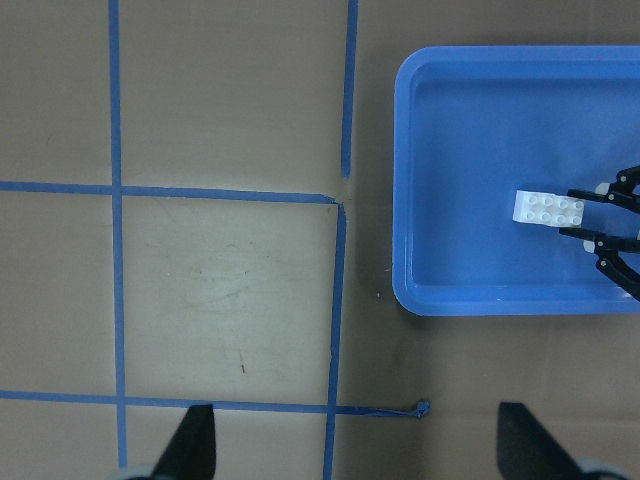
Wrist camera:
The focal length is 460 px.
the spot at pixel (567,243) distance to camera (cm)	50.1
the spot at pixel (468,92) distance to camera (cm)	47.6
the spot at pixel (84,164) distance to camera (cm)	48.9
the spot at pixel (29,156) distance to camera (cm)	48.8
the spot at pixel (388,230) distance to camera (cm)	49.9
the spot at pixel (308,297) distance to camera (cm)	51.1
